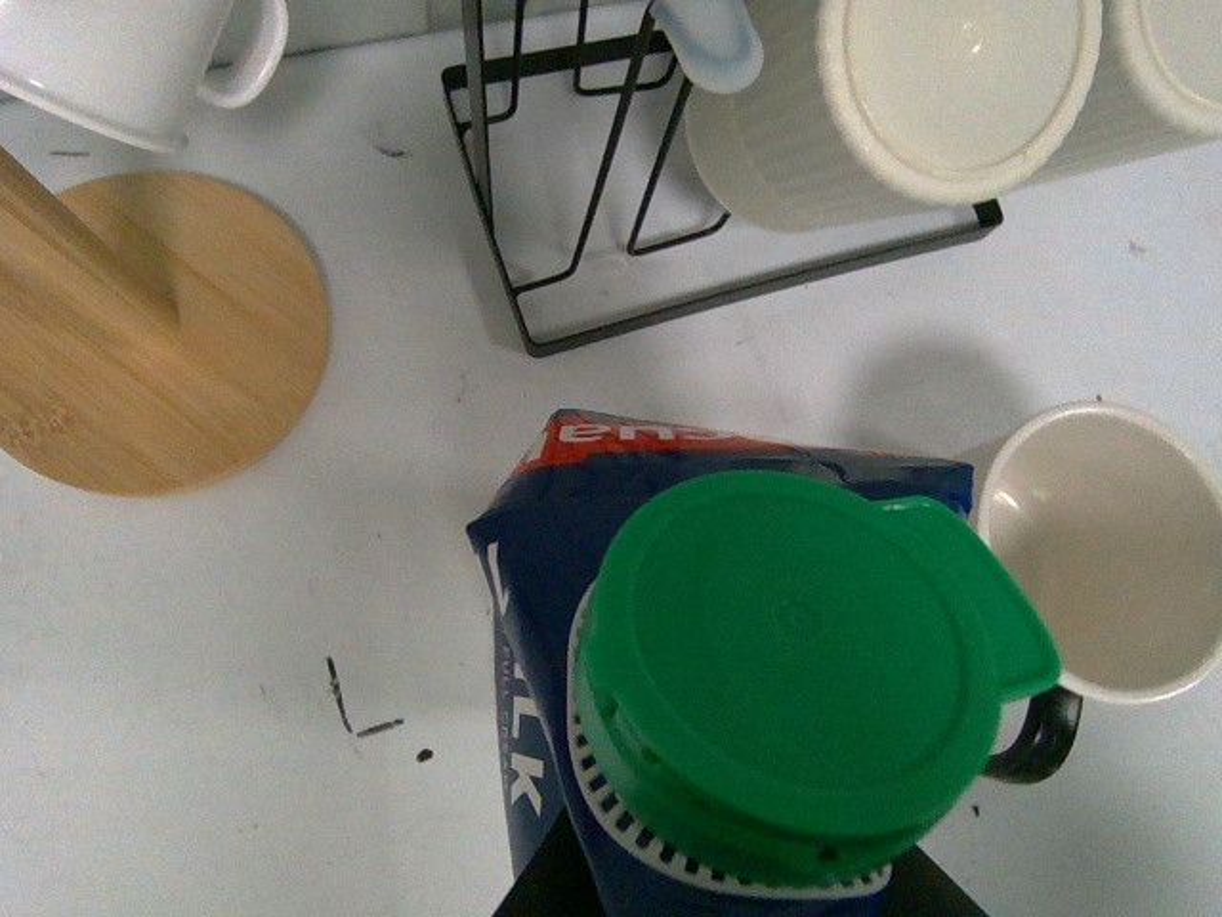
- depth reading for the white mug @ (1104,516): 283 mm
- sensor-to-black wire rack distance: 242 mm
